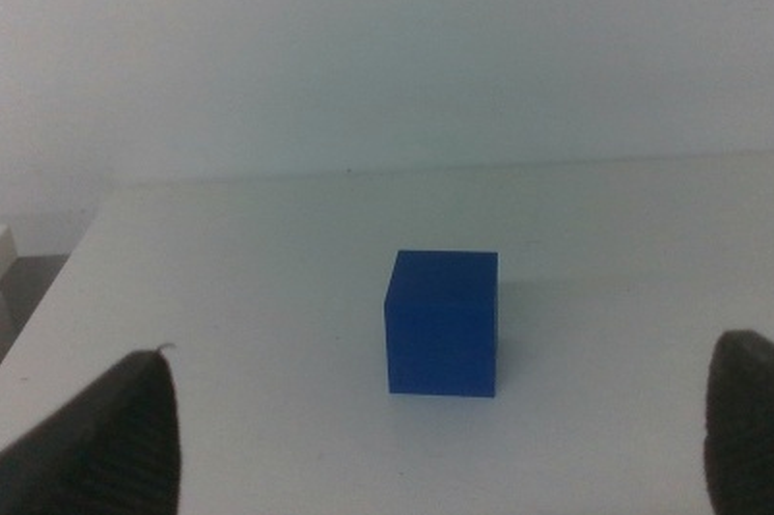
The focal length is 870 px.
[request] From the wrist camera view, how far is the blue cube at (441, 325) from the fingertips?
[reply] 278 mm
